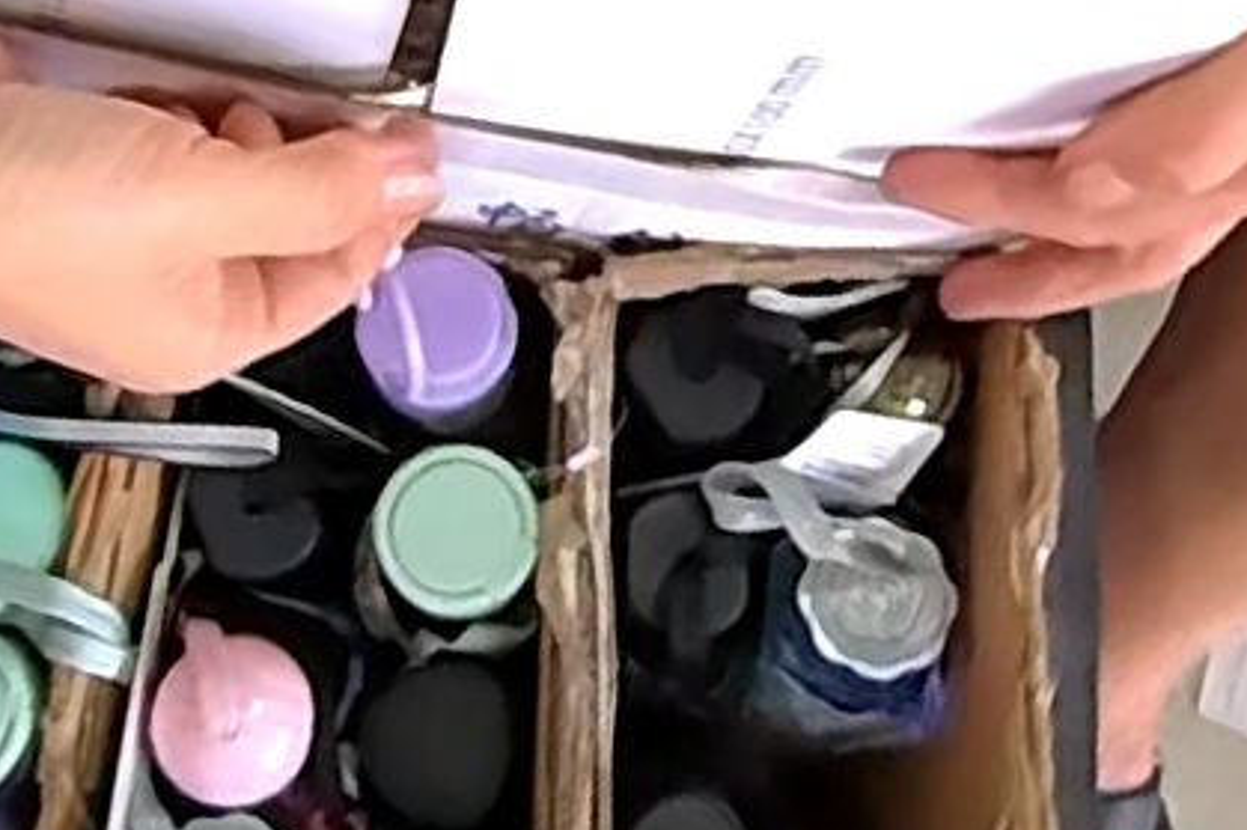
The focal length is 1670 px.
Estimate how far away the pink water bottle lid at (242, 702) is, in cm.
38.9
